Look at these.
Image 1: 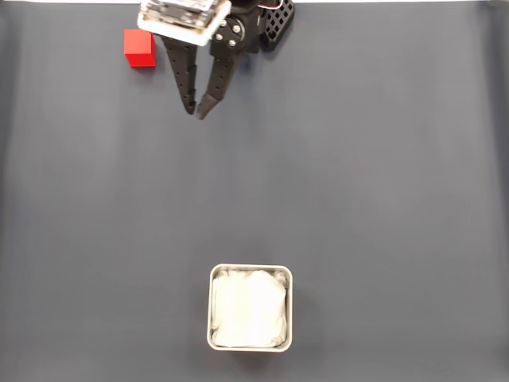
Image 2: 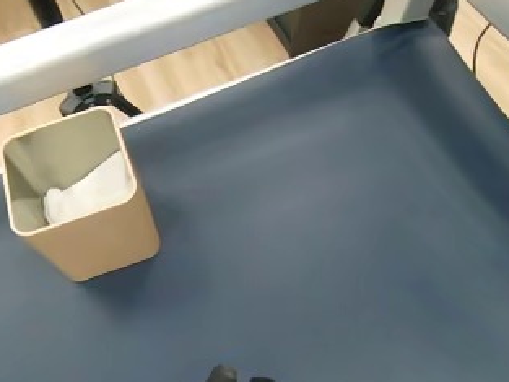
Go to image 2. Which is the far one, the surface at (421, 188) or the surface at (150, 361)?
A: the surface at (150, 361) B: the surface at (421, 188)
B: the surface at (421, 188)
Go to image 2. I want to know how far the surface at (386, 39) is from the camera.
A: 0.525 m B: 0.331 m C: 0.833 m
B: 0.331 m
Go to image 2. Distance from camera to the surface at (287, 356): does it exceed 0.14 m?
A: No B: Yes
B: Yes
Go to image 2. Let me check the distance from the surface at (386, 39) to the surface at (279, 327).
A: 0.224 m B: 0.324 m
A: 0.224 m
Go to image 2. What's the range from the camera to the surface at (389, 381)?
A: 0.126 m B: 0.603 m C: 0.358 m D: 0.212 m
D: 0.212 m
